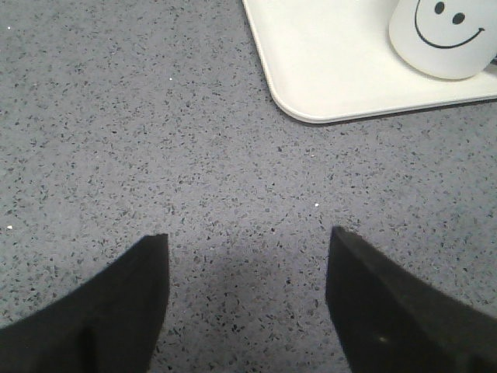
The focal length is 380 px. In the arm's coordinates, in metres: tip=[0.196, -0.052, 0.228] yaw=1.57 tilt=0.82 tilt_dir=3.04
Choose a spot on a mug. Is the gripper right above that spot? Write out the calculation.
Mug: pixel (446, 38)
Where the gripper would land: (218, 315)
Gap right in the picture ≈ 0.144 m
Gap up in the picture ≈ 0.183 m
Picture right, in the arm's axes = (cos(yaw), sin(yaw)) = (cos(1.57), sin(1.57)) = (0.001, 1.000)
Picture up, in the arm's axes = (-sin(yaw), cos(yaw)) = (-1.000, 0.001)
Move = gap right × picture right + gap up × picture up = 0.144 × (0.001, 1.000) + 0.183 × (-1.000, 0.001) = (-0.183, 0.144) m
Goal = tip + move = (0.196, -0.052) + (-0.183, 0.144) = (0.013, 0.092) m
Distance to move = √((-0.183)² + 0.144²) = 0.233 m
Lined up (within 0.02 m)? 0.233 ≥ 0.02, so no
